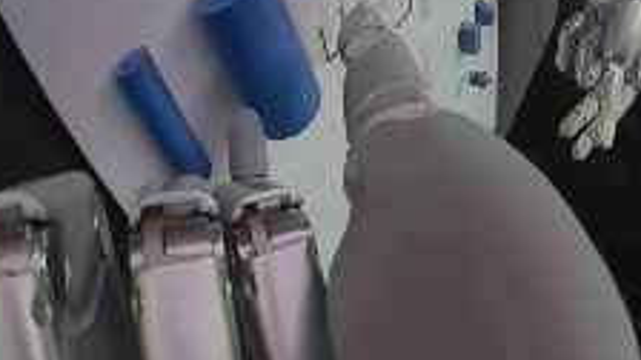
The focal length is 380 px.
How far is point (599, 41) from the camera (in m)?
0.379
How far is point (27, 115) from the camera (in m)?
0.103
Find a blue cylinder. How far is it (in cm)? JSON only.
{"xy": [241, 10], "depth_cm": 12.9}
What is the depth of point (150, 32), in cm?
13.2
